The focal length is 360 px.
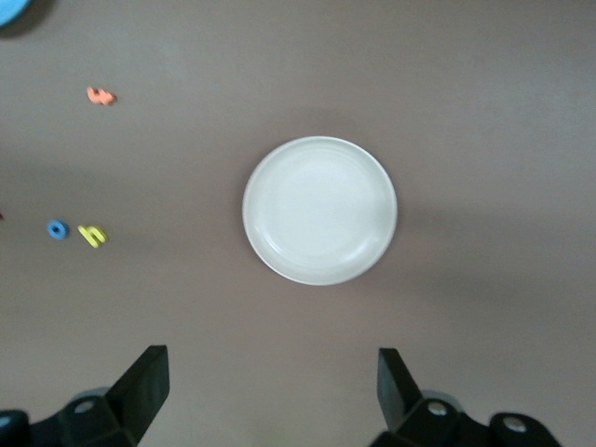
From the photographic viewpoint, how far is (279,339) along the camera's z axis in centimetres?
54.9

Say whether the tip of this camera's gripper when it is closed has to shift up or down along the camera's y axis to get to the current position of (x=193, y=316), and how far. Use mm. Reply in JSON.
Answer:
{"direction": "down", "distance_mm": 79}

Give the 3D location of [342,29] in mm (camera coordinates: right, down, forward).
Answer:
(51, -238, 435)

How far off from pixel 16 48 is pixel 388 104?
1.573 ft

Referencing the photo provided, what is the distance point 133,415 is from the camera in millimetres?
119

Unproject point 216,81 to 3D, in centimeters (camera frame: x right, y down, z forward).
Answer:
(-10.7, -18.3, 45.6)

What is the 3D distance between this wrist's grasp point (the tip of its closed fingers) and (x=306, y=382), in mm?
445

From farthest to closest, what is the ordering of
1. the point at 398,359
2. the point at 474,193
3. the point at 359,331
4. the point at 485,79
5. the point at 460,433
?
the point at 359,331 → the point at 474,193 → the point at 485,79 → the point at 398,359 → the point at 460,433

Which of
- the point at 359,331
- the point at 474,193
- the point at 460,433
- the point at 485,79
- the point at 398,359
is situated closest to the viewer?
the point at 460,433

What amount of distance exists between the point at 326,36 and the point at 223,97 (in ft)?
0.484

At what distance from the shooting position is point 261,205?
48.3 cm

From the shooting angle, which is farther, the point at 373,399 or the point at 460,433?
the point at 373,399

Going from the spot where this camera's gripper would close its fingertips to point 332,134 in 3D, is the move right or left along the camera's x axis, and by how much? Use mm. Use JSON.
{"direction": "right", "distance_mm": 53}

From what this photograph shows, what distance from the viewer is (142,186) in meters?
0.496

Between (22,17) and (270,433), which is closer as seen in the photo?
(22,17)

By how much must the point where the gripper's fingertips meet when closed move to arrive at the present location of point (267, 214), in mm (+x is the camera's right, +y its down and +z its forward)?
(-33, -74, 325)

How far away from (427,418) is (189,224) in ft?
1.487

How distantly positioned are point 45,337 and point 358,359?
495 millimetres

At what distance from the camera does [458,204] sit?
484 mm

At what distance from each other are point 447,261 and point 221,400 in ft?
1.369

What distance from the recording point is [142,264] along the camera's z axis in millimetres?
527

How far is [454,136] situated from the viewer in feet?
1.515

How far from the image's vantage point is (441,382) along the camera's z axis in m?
0.556

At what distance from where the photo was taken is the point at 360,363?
55.3 cm

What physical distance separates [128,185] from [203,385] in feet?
1.090

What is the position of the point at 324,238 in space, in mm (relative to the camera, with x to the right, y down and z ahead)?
(33, 19, 499)

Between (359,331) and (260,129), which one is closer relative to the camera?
(260,129)
